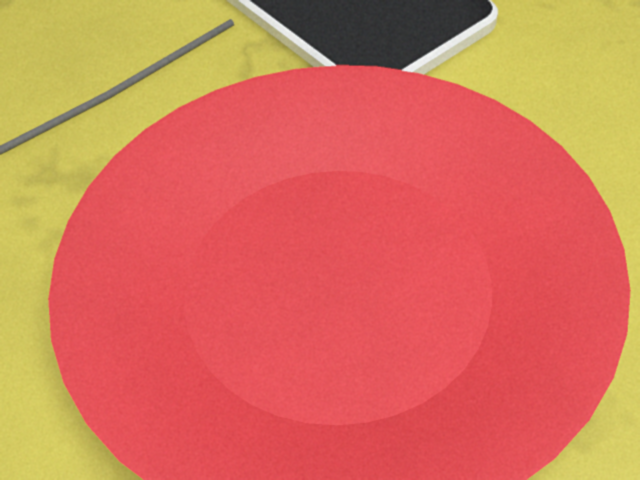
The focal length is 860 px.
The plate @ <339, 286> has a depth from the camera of 26.3 centimetres.
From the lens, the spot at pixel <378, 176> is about 29.0 centimetres away.
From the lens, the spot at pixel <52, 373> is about 25.3 centimetres away.
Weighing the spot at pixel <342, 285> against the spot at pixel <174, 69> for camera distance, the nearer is the spot at pixel <342, 285>.
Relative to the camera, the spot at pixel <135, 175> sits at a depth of 27.8 centimetres.
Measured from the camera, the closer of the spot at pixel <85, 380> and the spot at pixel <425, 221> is the spot at pixel <85, 380>.
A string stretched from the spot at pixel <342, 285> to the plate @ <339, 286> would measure 0.1 centimetres.
